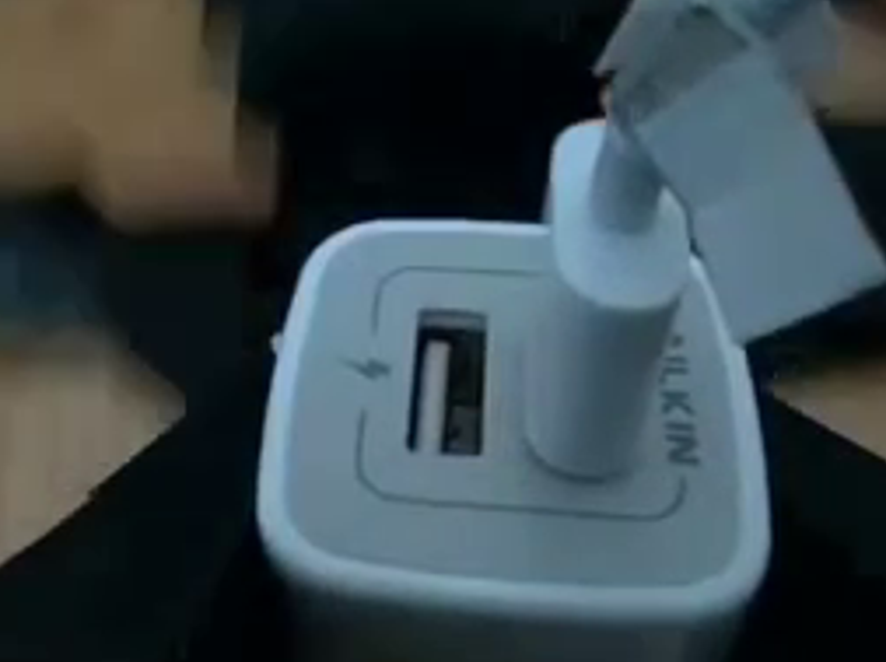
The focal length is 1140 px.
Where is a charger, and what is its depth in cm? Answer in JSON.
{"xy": [513, 471], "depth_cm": 7.3}
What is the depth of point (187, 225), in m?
0.187
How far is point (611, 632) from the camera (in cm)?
6.8
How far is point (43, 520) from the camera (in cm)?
25.5
